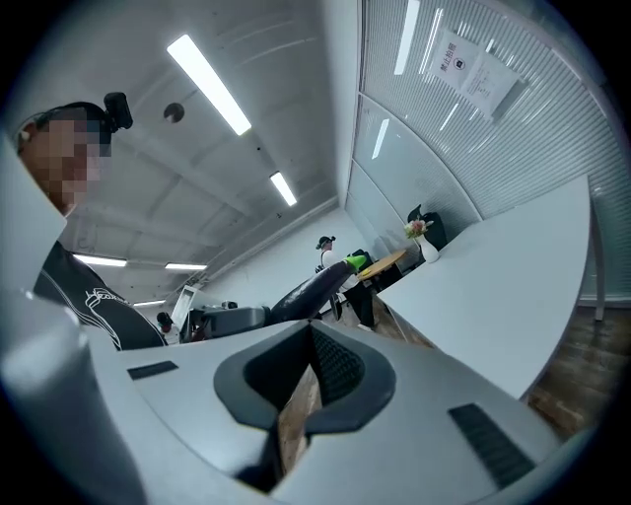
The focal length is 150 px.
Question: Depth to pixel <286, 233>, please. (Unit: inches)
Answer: Around 194.4 inches.

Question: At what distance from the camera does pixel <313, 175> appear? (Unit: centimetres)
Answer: Around 423.3 centimetres.

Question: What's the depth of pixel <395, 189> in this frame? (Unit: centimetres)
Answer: Around 175.7 centimetres.

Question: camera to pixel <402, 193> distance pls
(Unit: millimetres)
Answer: Around 1663 millimetres.

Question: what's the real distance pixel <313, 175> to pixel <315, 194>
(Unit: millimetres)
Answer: Around 647 millimetres.

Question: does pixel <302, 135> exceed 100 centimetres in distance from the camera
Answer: Yes.

